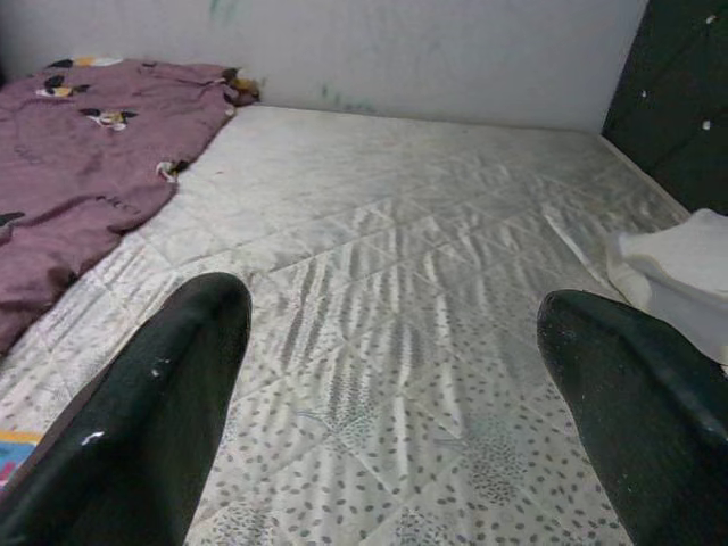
Distance of the point at column 6, row 365 from the lens?
A. 53.4 centimetres
B. 106.0 centimetres
Answer: A.
Please give distance of the blanket at column 81, row 160 from the point at column 549, row 324.
A. 107.5 centimetres
B. 56.3 centimetres
C. 205.2 centimetres
Answer: A.
Given 140 centimetres, is the blanket at column 81, row 160 nearer the camera than that?
A. No
B. Yes
Answer: B.
Tell me the distance from the viewpoint to the point at column 316, row 228.
A. 328.8 centimetres
B. 165.7 centimetres
C. 83.5 centimetres
D. 652.4 centimetres
Answer: C.
hey which is further back, the point at column 228, row 224 or the point at column 33, row 302
A. the point at column 33, row 302
B. the point at column 228, row 224
Answer: B.
What's the distance to the point at column 549, row 324 from the camera position?
A. 4.6 centimetres
B. 9.7 centimetres
C. 20.6 centimetres
Answer: B.
